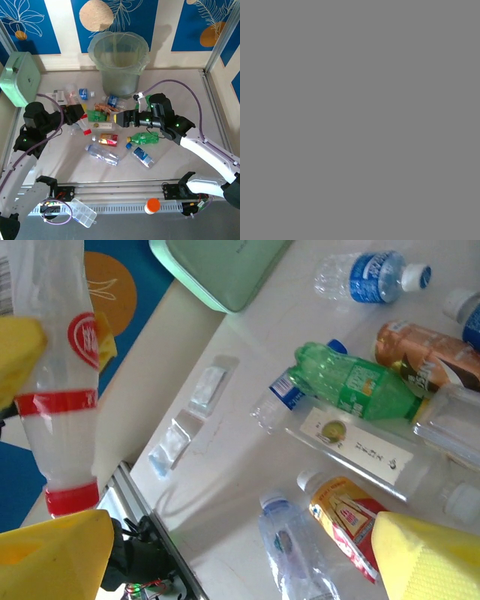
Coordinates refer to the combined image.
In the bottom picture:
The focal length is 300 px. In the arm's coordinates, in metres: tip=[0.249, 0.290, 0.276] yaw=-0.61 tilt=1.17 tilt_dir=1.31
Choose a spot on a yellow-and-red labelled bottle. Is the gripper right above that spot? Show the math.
Yellow-and-red labelled bottle: pixel (341, 514)
Going straight down, the gripper lands at: (423, 581)
Offset right in the image ≈ -0.043 m
Offset up in the image ≈ 0.054 m
Image right, in the arm's axes = (cos(yaw), sin(yaw)) = (cos(-0.61), sin(-0.61)) = (0.820, -0.573)
Image up, in the arm's axes = (-sin(yaw), cos(yaw)) = (0.573, 0.820)
Move = offset right · image right + offset up · image up = -0.043 · (0.820, -0.573) + 0.054 · (0.573, 0.820) = (-0.004, 0.069) m
New position = tip + move = (0.249, 0.290) + (-0.004, 0.069) = (0.245, 0.359) m
Length of the move = √((-0.004)² + 0.069²) = 0.069 m
Lined up (within 0.02 m)? 0.069 ≥ 0.02, so no
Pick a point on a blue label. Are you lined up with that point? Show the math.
Blue label: pixel (286, 391)
Going straight down, the gripper lands at: (423, 581)
Offset right in the image ≈ -0.088 m
Offset up in the image ≈ 0.226 m
Image right, in the arm's axes = (cos(yaw), sin(yaw)) = (cos(-0.61), sin(-0.61)) = (0.820, -0.573)
Image up, in the arm's axes = (-sin(yaw), cos(yaw)) = (0.573, 0.820)
Move = offset right · image right + offset up · image up = -0.088 · (0.820, -0.573) + 0.226 · (0.573, 0.820) = (0.057, 0.236) m
New position = tip + move = (0.249, 0.290) + (0.057, 0.236) = (0.306, 0.526) m
Length of the move = √(0.057² + 0.236²) = 0.243 m
Lined up (within 0.02 m)? 0.243 ≥ 0.02, so no
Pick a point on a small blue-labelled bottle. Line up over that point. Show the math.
Small blue-labelled bottle: pixel (371, 276)
Going straight down, the gripper lands at: (423, 581)
Offset right in the image ≈ 0.055 m, ignoring height (the point only appears left of the landing spot because of the viewpoint)
Offset up in the image ≈ 0.341 m
Image right, in the arm's axes = (cos(yaw), sin(yaw)) = (cos(-0.61), sin(-0.61)) = (0.820, -0.573)
Image up, in the arm's axes = (-sin(yaw), cos(yaw)) = (0.573, 0.820)
Move = offset right · image right + offset up · image up = 0.055 · (0.820, -0.573) + 0.341 · (0.573, 0.820) = (0.240, 0.248) m
New position = tip + move = (0.249, 0.290) + (0.240, 0.248) = (0.489, 0.538) m
Length of the move = √(0.240² + 0.248²) = 0.345 m
Lined up to begin with (within 0.02 m)? 0.345 ≥ 0.02, so no
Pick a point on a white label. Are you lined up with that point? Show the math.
White label: pixel (360, 446)
Going straight down, the gripper lands at: (423, 581)
Offset right in the image ≈ -0.011 m
Offset up in the image ≈ 0.115 m
Image right, in the arm's axes = (cos(yaw), sin(yaw)) = (cos(-0.61), sin(-0.61)) = (0.820, -0.573)
Image up, in the arm's axes = (-sin(yaw), cos(yaw)) = (0.573, 0.820)
Move = offset right · image right + offset up · image up = -0.011 · (0.820, -0.573) + 0.115 · (0.573, 0.820) = (0.057, 0.101) m
New position = tip + move = (0.249, 0.290) + (0.057, 0.101) = (0.306, 0.391) m
Length of the move = √(0.057² + 0.101²) = 0.116 m
Lined up (within 0.02 m)? 0.116 ≥ 0.02, so no
